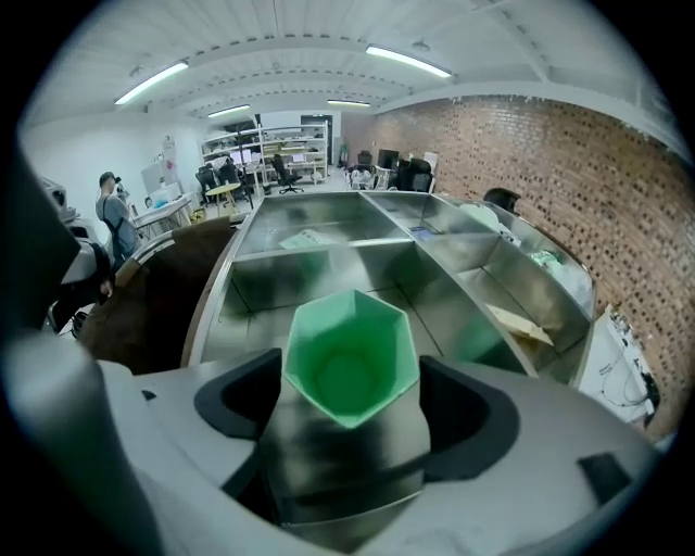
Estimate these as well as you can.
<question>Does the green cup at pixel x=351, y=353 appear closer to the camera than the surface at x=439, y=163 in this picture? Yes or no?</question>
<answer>Yes.</answer>
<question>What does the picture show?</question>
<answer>A fisheye view of a gripper holding a green open-topped container by a divided metal bin in a large room.</answer>
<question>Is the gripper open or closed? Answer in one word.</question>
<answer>Closed</answer>
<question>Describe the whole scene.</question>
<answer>A gripper with black fingers holds a green, angular, open-topped container in front of a metal bin divided into compartments, a few of which hold small items. Behind it is a bright workshop or office with shelves, desks and black chairs, and a brick wall on the right. A person stands on the left.</answer>
